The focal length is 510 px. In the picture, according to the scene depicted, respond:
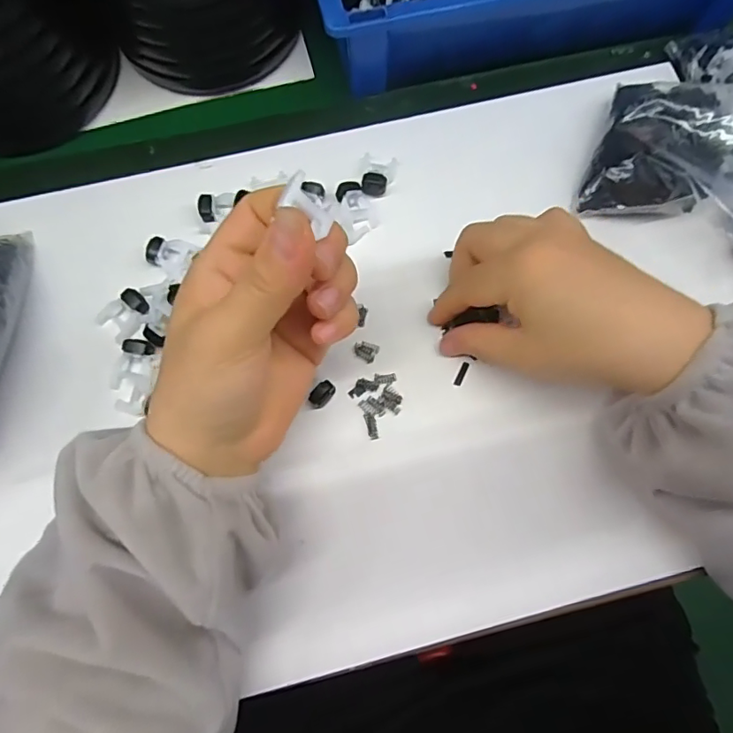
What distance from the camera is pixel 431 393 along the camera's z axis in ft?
0.963

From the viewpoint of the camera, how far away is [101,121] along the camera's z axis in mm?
360

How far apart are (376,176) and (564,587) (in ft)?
0.858

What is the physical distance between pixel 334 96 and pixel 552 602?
0.356 m

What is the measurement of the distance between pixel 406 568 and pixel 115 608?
0.149 meters

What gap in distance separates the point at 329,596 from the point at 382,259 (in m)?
0.193

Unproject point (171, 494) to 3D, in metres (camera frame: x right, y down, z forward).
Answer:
(-0.075, 0.049, 0.198)

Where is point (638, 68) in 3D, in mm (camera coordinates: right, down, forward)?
(199, -218, 365)

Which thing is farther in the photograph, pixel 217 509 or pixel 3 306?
pixel 3 306

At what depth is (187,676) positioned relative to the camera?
0.206m

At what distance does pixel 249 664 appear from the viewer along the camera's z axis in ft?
0.808

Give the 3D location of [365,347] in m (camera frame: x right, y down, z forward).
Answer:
(-0.001, -0.011, 0.297)

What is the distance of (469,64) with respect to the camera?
356mm

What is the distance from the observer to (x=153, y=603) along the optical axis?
0.200 m

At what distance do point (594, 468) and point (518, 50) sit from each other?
0.293 meters

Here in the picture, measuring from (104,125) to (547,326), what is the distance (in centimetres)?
33.8

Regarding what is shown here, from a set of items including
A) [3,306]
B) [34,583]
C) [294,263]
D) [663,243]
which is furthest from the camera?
[663,243]

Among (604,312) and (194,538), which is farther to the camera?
(604,312)

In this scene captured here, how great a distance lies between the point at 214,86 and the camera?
1.161 ft

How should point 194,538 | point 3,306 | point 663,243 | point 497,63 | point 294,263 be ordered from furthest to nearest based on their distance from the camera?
point 497,63
point 663,243
point 3,306
point 194,538
point 294,263

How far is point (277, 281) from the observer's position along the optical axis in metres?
0.174

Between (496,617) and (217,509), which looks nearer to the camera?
(217,509)

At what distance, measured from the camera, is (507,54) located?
35.8cm
